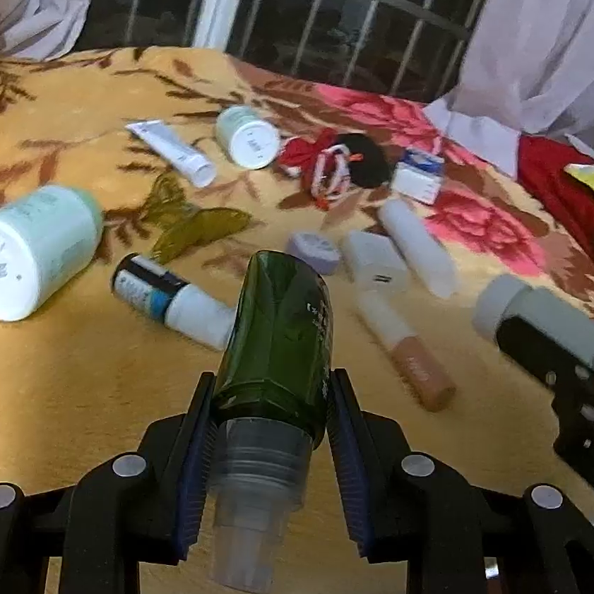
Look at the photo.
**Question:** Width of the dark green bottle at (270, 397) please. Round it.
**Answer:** 3 cm.

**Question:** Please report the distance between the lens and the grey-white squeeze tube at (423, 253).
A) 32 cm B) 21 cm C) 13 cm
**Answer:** A

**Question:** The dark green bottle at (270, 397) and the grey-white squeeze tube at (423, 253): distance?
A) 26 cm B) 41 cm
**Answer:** A

